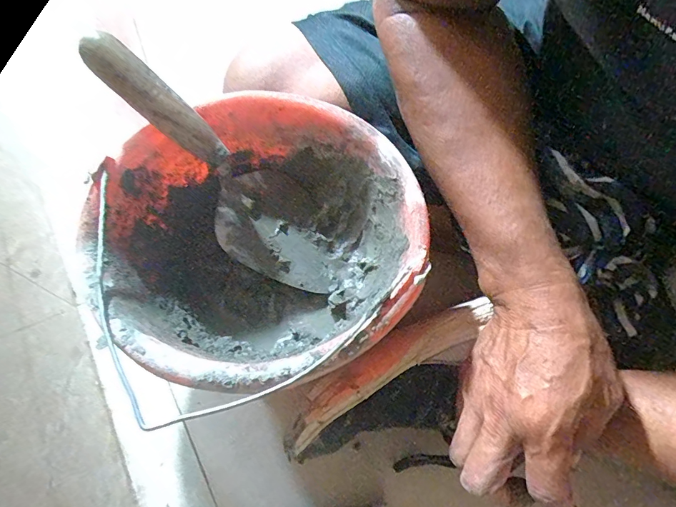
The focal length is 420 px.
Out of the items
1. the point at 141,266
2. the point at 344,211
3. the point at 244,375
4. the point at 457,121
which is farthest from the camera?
the point at 344,211

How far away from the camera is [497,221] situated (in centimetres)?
29.6

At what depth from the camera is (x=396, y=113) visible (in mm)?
355

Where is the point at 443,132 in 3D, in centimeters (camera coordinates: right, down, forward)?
(7.8, -9.0, 31.2)

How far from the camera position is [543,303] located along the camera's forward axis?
0.915ft

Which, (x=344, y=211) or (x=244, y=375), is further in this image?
(x=344, y=211)

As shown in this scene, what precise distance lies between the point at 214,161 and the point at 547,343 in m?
0.276

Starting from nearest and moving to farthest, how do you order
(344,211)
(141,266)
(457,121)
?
(457,121) → (141,266) → (344,211)

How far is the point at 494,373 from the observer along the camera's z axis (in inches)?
11.37

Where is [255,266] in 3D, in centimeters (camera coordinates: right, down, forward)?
(-7.3, 1.2, 37.4)

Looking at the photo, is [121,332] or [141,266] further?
[141,266]

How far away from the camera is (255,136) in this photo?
372 millimetres

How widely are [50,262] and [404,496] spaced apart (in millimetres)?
405

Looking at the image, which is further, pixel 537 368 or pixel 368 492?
pixel 368 492

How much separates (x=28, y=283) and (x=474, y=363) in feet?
1.231

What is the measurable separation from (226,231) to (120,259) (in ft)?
0.287

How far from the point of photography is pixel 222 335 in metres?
0.369

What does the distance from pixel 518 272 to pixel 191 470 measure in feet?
1.055

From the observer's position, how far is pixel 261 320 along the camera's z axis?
38.4 cm

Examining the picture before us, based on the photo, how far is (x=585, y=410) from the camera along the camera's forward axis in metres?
0.260

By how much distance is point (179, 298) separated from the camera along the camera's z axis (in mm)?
367

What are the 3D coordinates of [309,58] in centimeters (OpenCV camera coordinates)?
(-2.5, -17.5, 37.7)

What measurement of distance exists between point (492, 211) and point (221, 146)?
0.213 m
